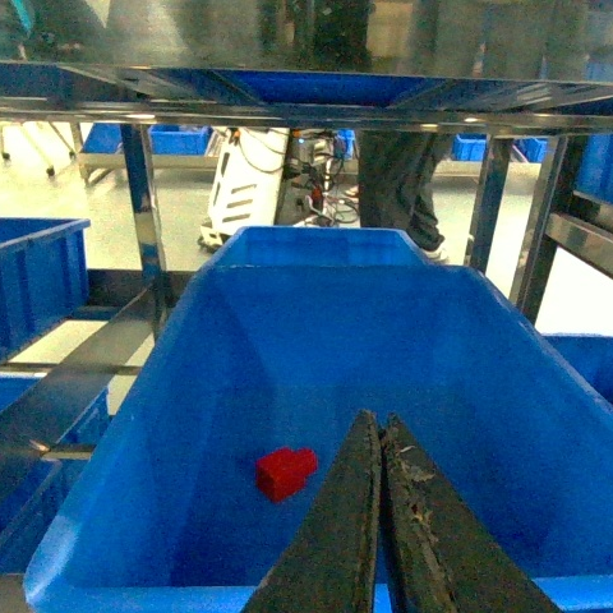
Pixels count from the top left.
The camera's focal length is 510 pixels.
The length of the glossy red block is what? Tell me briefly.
Estimated 66 mm.
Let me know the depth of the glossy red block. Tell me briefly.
Depth: 480 mm.
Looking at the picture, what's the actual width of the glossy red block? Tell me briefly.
Somewhere near 43 mm.
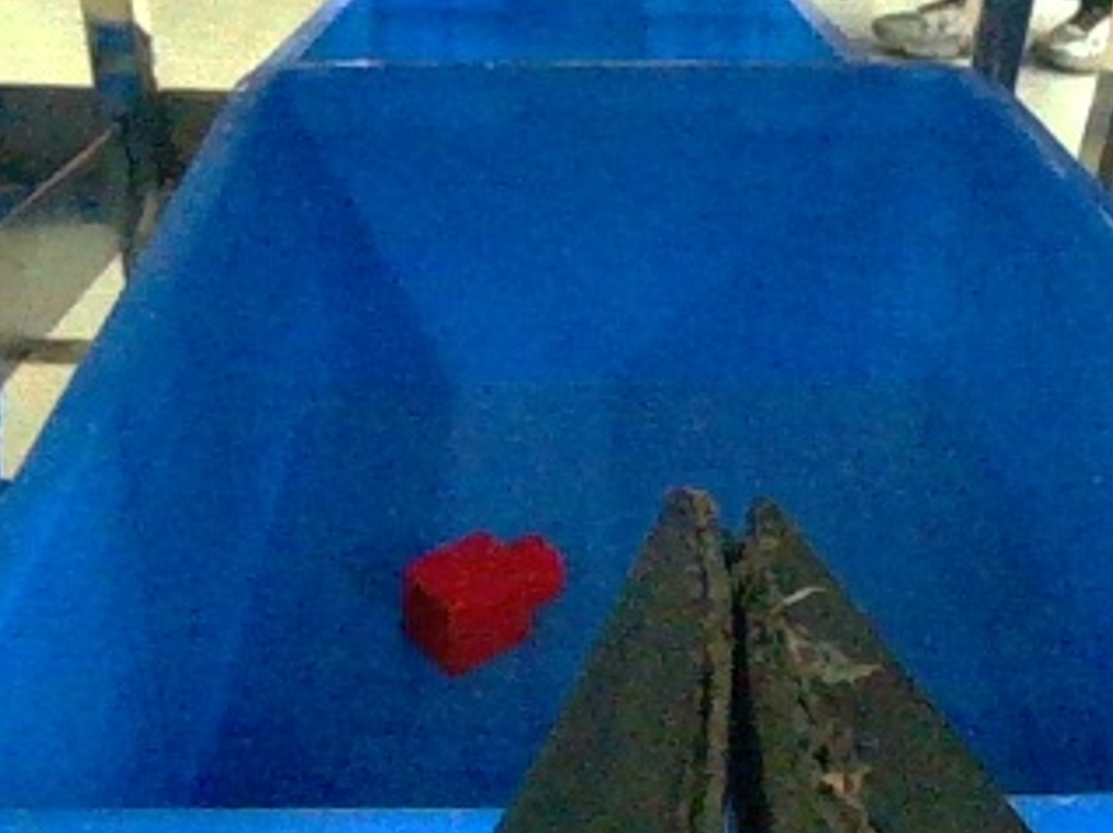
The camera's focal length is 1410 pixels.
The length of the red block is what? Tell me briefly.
Estimated 64 mm.
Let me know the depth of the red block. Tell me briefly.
Depth: 498 mm.
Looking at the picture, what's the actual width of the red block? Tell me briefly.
Somewhere near 44 mm.
